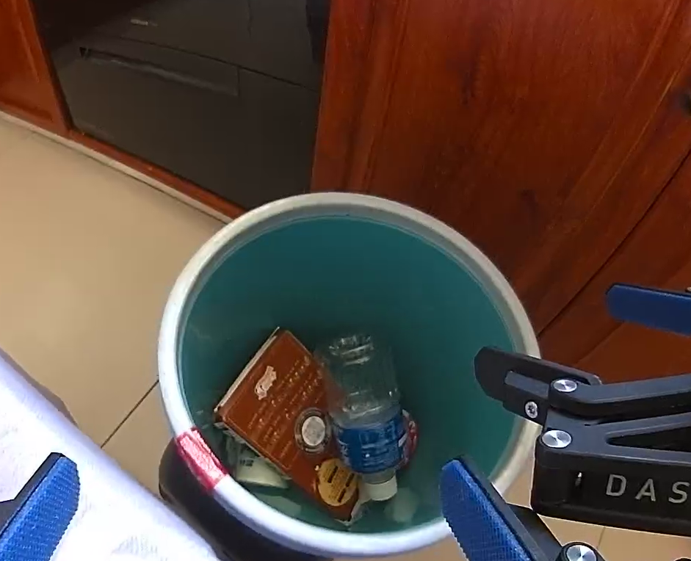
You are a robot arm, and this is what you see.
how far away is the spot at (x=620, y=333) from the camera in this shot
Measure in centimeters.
Somewhere near 49.0cm.
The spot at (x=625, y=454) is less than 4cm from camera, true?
Nope
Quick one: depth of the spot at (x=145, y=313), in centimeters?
The depth is 72.8cm.
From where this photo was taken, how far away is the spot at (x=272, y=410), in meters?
It's roughly 0.372m from the lens.
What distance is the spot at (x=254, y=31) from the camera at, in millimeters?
It's 471mm away.
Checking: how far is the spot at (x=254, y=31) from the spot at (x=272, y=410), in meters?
approx 0.422m
